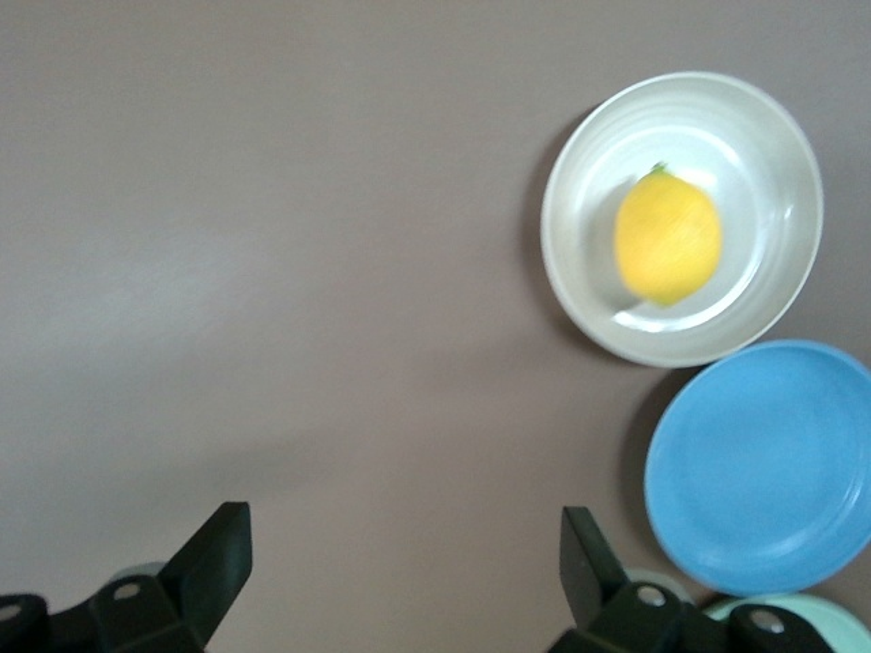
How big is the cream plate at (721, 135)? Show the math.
Actual size ≈ 19.7 cm
Opposite edges: (682, 72), (682, 366)
Size in the image = 366 - 72 = 294 px
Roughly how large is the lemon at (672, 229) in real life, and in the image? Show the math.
Actual size ≈ 7.3 cm
Opposite edges: (632, 291), (698, 190)
Size in the image = √((698 - 632)² + (291 - 190)²) = 121 px
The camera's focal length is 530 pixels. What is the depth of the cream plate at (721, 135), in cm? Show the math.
Depth = focal length × actual size / size in the image = 530 × 19.7 / 294 = 35.5 cm
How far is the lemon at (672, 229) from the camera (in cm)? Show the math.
Depth = focal length × actual size / size in the image = 530 × 7.3 / 121 = 32.0 cm
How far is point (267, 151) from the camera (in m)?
0.360
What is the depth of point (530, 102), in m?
0.366
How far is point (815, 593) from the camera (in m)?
0.429
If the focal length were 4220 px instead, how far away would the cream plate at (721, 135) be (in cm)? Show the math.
Depth = focal length × actual size / size in the image = 4220 × 19.7 / 294 = 282.8 cm
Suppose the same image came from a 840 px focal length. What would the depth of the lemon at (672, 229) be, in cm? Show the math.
Depth = focal length × actual size / size in the image = 840 × 7.3 / 121 = 50.7 cm
